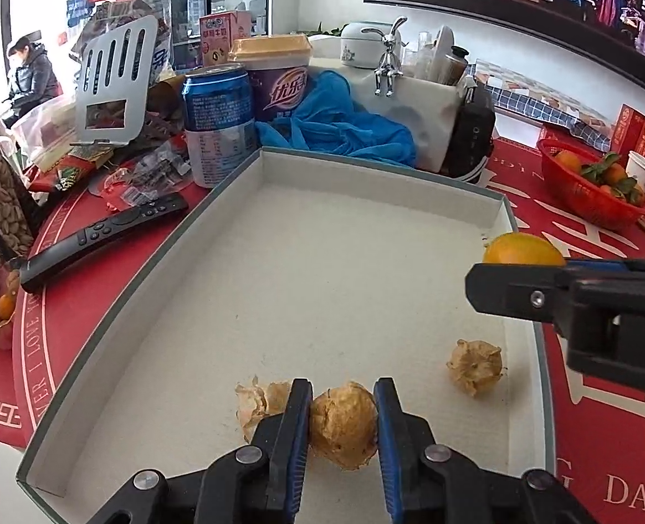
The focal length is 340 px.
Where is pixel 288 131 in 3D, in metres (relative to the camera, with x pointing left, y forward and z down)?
(0.032, 0.299, -0.122)

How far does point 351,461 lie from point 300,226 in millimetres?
182

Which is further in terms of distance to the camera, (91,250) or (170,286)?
(91,250)

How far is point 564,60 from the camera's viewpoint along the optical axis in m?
1.226

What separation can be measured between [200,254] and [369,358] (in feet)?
0.429

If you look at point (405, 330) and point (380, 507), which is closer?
point (380, 507)

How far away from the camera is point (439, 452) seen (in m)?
0.071

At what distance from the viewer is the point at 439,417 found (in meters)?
0.141

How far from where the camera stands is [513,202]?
31.3 centimetres

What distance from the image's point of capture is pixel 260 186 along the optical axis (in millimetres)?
290

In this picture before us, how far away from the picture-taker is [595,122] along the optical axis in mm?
1115

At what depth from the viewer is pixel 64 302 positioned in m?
0.199

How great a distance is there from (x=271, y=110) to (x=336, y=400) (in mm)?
281

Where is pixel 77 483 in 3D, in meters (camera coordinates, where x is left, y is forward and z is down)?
(0.121, 0.105, 0.100)

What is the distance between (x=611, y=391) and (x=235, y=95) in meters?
0.351

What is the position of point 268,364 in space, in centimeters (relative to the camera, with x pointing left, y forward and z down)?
(2.7, 16.3, 5.1)

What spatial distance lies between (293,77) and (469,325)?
0.262m

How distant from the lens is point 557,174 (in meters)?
0.302

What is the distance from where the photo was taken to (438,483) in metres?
0.063

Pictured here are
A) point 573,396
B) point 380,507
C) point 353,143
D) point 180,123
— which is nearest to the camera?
point 380,507

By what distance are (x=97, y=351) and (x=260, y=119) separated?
0.253 meters

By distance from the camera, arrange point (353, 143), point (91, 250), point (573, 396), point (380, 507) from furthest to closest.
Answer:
point (353, 143), point (91, 250), point (573, 396), point (380, 507)

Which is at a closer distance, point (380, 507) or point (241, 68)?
point (380, 507)
